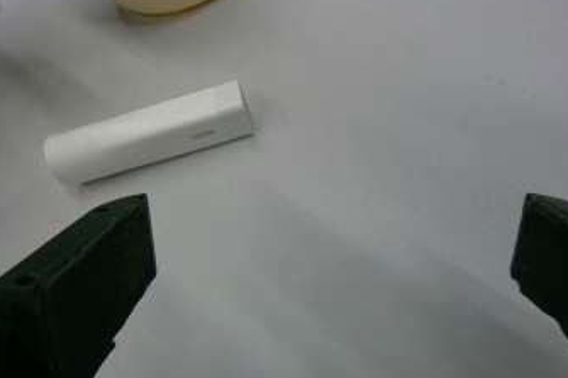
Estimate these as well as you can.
* **the white tube near [202, 119] size along longest axis:** 9 centimetres
* **camera-to-white tube near [202, 119] distance:** 16 centimetres
